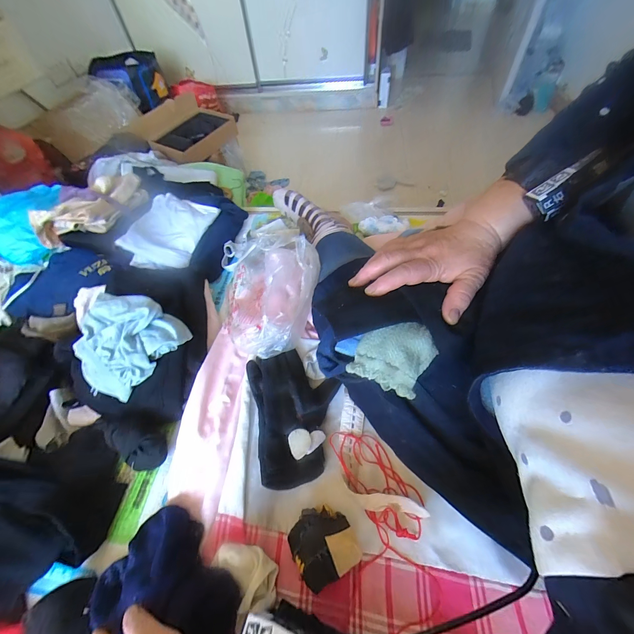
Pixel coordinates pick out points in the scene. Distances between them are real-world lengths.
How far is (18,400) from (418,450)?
0.65 m

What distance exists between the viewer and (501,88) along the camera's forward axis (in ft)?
6.01

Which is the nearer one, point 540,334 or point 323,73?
point 540,334

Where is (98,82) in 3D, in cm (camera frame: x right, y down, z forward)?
(-97.0, -103.9, 127.1)

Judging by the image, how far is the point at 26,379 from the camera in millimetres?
500

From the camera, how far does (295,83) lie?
1.94 meters

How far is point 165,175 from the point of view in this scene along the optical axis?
1.03 m

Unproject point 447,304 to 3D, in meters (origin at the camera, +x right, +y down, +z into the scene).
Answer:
(0.139, -0.013, 0.306)

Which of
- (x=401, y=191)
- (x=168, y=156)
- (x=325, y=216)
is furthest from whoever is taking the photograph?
(x=401, y=191)

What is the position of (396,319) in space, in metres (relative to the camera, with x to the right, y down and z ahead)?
(0.080, 0.002, 0.289)

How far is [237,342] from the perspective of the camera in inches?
19.79

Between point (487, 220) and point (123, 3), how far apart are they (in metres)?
2.59

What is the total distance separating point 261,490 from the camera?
1.355 feet

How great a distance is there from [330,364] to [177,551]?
1.010ft

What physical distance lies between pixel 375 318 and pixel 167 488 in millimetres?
388

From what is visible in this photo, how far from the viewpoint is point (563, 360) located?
17.1 cm

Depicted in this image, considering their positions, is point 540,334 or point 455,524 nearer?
point 540,334

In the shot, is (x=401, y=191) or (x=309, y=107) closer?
(x=401, y=191)

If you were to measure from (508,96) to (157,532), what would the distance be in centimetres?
258.9

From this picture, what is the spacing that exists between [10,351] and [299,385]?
0.51 meters

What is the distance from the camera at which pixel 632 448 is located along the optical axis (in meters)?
0.13

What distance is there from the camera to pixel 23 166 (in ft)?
3.60

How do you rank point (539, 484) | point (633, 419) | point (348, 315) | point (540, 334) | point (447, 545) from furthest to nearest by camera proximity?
point (447, 545) → point (348, 315) → point (540, 334) → point (539, 484) → point (633, 419)
